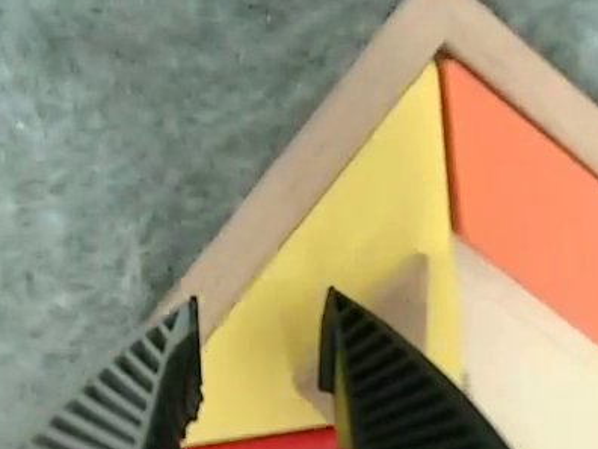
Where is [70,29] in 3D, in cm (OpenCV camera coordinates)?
(-3.9, -3.4, 11.6)

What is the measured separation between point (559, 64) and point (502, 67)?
0.014 metres

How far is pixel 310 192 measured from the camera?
12.3 cm

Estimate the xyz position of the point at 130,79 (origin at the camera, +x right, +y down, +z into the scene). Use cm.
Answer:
(-3.0, -2.5, 11.9)

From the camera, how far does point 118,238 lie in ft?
0.401

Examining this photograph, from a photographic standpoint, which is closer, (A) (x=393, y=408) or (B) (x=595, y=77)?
(A) (x=393, y=408)

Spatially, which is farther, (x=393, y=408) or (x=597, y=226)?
(x=597, y=226)

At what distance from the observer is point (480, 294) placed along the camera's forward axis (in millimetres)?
136

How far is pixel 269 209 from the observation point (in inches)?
4.82

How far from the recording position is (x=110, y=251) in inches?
4.83

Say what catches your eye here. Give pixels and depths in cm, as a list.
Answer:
- square wooden tray [323, 138]: 12.2 cm

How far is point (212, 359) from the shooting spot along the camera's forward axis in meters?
0.124

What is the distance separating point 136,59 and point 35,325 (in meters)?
0.051

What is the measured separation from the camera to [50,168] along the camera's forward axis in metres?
0.116

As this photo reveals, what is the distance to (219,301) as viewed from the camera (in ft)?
0.403

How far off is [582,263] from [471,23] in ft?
0.160
